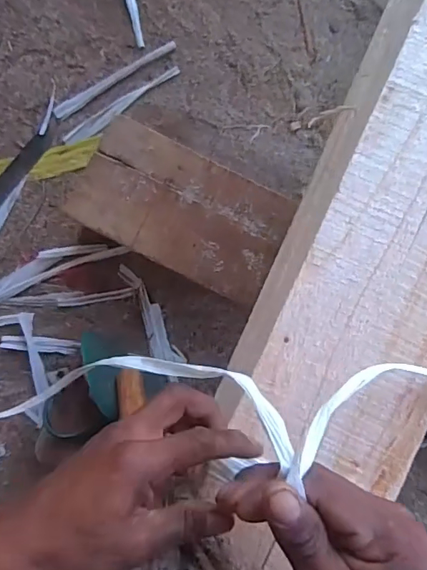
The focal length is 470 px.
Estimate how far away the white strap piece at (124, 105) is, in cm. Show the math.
Endpoints: (64, 145), (179, 68)
Real span ~ 17.4 cm
Span in pixels = sqrt((179 - 64)**2 + (145 - 68)**2) = 138 px
Distance = focal length * real span / span in pixels = 470 * 17.4 / 138 = 59.3 cm
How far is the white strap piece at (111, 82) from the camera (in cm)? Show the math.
Endpoints: (54, 116), (175, 42)
Real span ~ 17.9 cm
Span in pixels = sqrt((175 - 54)**2 + (116 - 42)**2) = 142 px
Distance = focal length * real span / span in pixels = 470 * 17.9 / 142 = 59.2 cm
